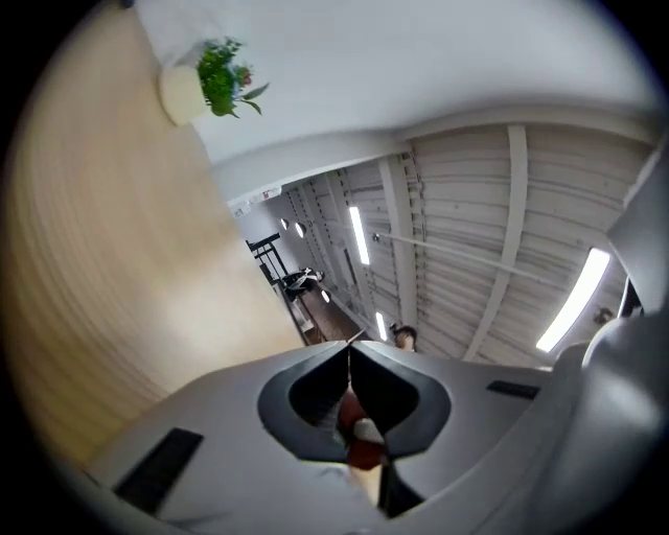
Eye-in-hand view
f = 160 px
(1) How far is it from pixel 423,157 over to pixel 423,236, in feet?
Solution: 4.1
(2) Along the viewing direction, how far away is pixel 423,236, in feet?
Solution: 8.1
(3) Say the depth of pixel 365,213. In feet, please.
Solution: 11.3
(4) please estimate depth for pixel 218,234
In feet, please.
Solution: 1.0
(5) Estimate, in the real 3D scene, the distance from pixel 320,138 to pixel 229,227. In feet, please.
Solution: 4.0
(6) Need depth of pixel 423,157 from the camera. In feet, please.
Solution: 5.8
(7) Guess how far pixel 320,138 is from the lens. In feet, please.
Solution: 3.8
